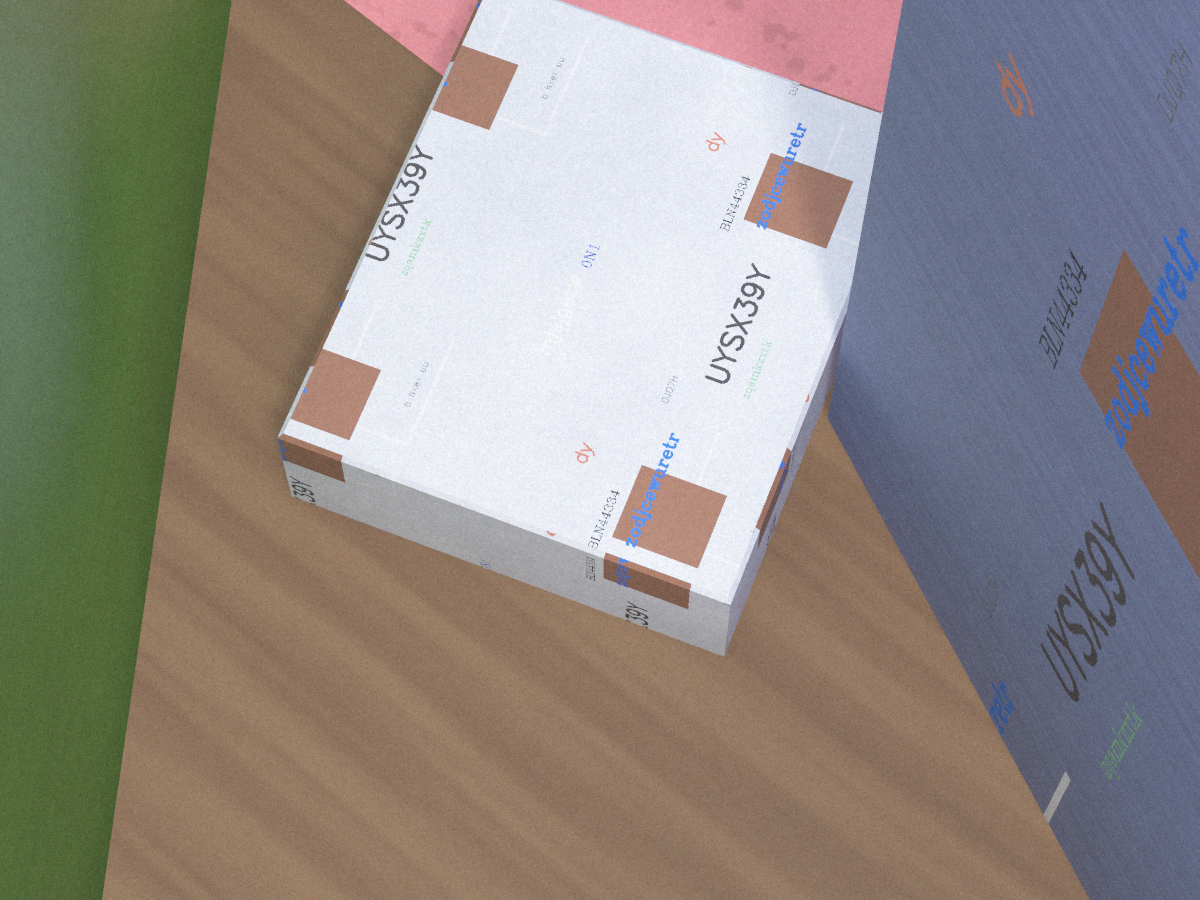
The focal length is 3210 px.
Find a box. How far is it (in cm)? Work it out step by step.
Pixel: (594, 317)
Opposite edges: (495, 570), (689, 46)
Span in pixels = √((689 − 495)² + (570 − 46)²) = 559 px
Actual span ≈ 9.2 cm
Depth = focal length × actual span / span in pixels = 3210 × 9.2 / 559 = 52.8 cm
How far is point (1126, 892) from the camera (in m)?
0.478
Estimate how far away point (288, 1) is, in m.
0.559
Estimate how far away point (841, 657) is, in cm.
51.6
